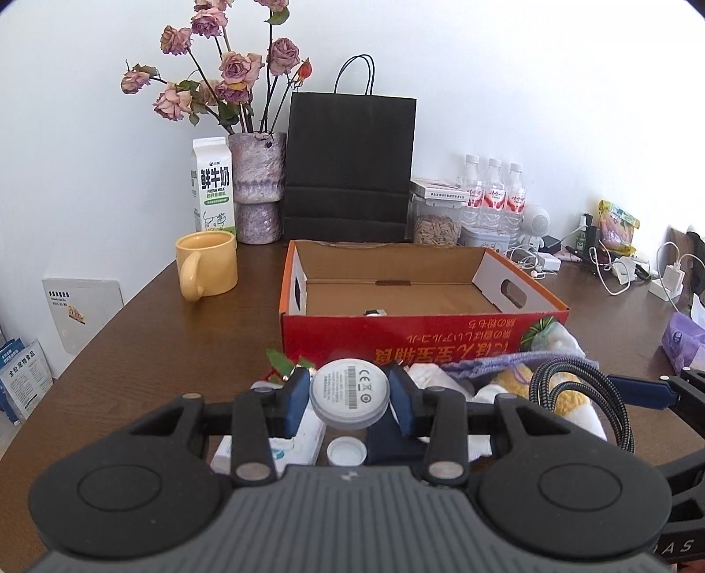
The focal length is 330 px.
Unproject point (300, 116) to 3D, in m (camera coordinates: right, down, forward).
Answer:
(-0.098, -0.350, 0.577)

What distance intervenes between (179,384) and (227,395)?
5.4 centimetres

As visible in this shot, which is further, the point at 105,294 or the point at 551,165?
the point at 105,294

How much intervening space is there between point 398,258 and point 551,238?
21.51 inches

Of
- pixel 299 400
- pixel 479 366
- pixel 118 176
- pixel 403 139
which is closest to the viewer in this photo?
pixel 299 400

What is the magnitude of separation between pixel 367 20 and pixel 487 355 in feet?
2.433

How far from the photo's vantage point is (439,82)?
2.070 ft

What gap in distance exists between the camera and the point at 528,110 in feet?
2.134

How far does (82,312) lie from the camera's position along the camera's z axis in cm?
85.8

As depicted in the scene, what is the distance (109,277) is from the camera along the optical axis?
817mm

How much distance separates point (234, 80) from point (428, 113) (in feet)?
1.436

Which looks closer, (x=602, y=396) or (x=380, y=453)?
(x=602, y=396)

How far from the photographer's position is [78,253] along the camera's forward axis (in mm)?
778

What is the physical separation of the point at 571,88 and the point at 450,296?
724 mm

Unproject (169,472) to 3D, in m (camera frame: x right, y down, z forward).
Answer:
(-0.037, 0.036, 0.053)

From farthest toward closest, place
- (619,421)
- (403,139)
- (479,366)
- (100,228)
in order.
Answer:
1. (100,228)
2. (403,139)
3. (479,366)
4. (619,421)

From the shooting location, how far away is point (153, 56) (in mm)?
561

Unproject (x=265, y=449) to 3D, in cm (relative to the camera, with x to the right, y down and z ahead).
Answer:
(-1.9, 3.5, 6.7)

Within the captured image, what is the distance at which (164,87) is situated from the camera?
1.990 ft

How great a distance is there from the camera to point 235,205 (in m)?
0.665

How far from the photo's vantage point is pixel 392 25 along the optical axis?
56.9cm

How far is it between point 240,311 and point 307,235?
0.294m
